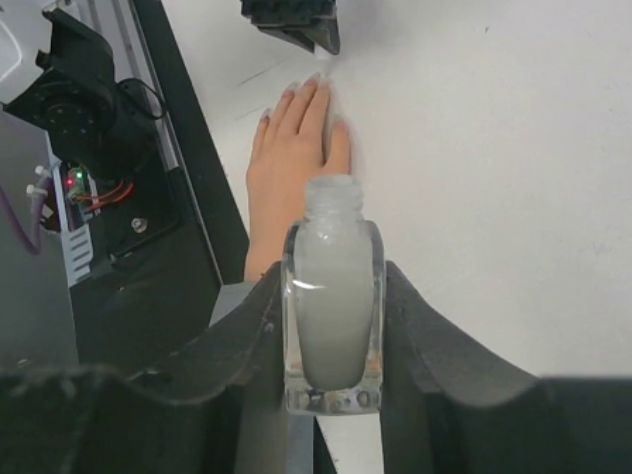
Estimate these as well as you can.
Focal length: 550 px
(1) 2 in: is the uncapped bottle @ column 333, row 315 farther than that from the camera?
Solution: Yes
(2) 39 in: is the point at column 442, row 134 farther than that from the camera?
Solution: No
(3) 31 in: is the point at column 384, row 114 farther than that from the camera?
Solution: No
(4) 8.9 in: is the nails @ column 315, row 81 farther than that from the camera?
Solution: Yes
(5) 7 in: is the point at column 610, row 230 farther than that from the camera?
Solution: Yes
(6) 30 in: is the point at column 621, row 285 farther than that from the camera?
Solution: No
